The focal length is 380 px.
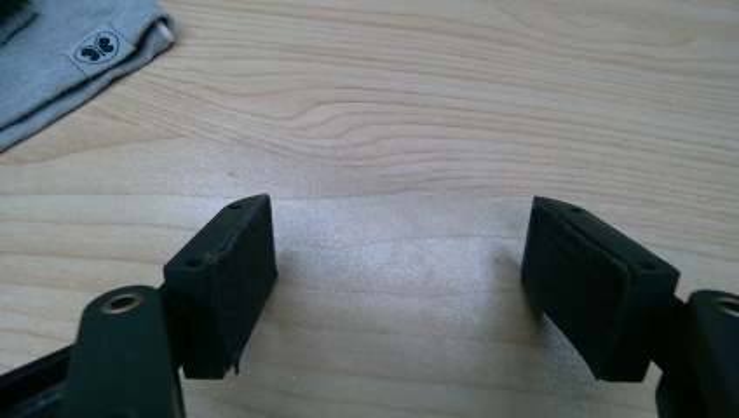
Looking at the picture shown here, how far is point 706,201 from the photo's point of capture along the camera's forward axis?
5.17 inches

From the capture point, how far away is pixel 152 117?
0.484ft

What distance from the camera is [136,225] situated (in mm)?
128

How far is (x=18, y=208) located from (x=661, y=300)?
0.603ft

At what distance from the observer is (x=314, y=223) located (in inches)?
5.05

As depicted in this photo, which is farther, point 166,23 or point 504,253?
point 166,23

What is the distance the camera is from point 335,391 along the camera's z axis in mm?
107

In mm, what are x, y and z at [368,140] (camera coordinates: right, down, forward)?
(0, -26, 142)

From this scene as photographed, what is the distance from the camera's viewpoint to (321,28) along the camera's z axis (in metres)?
0.168

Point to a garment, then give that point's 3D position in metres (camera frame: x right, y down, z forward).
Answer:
(60,60), at (-0.129, -0.063, 0.158)

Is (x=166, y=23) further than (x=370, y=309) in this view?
Yes

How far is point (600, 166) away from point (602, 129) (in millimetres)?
17

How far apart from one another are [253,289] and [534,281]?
7.3cm

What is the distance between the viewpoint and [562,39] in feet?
0.543

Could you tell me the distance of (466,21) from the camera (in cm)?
16.9

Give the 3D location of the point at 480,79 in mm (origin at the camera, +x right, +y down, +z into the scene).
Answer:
(46, -54, 155)

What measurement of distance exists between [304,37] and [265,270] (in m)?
0.116
